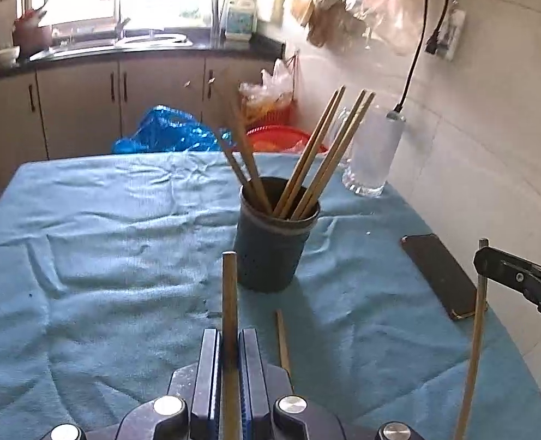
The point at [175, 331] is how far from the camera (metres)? 0.302 metres
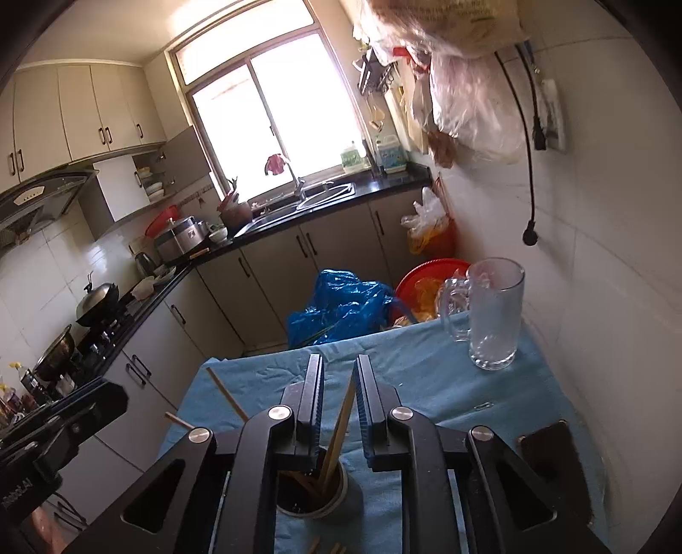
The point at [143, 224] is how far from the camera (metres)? 1.578 metres
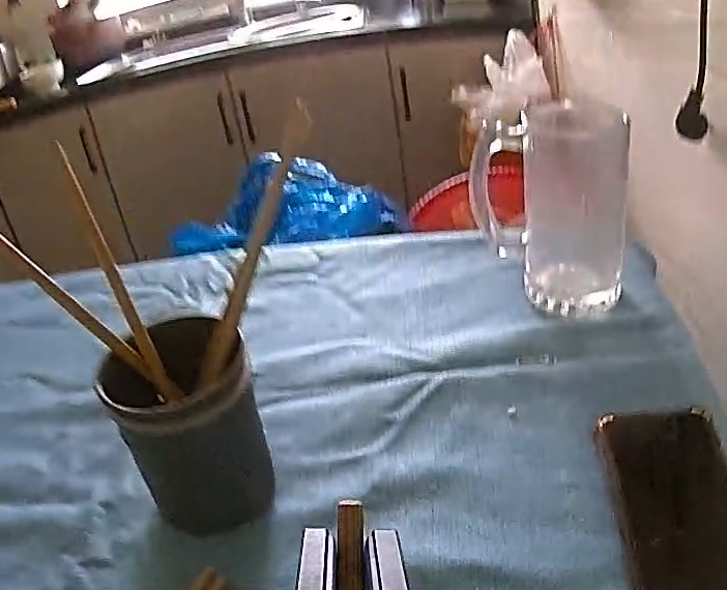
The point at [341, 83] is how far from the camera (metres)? 1.412 metres
